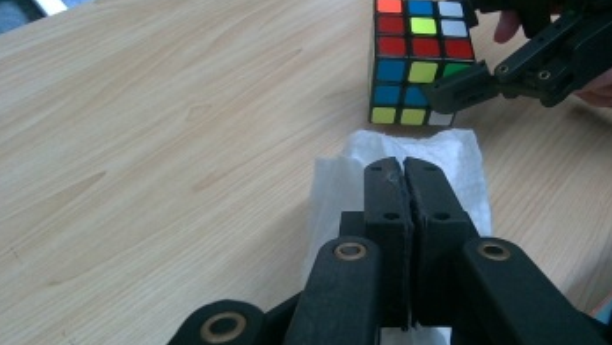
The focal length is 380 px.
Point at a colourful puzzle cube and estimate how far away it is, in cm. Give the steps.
Position in the image: (422, 44)
Edge pixels: (418, 123), (425, 0)
Span in pixels = sqrt((425 - 418)^2 + (123 - 0)^2) = 123 px
Physical span ≈ 7.5 cm
Distance from the camera = focal length * physical span / span in pixels = 380 * 7.5 / 123 = 23.2 cm
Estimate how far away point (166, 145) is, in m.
0.27
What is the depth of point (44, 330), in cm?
19.8
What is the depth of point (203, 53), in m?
0.32
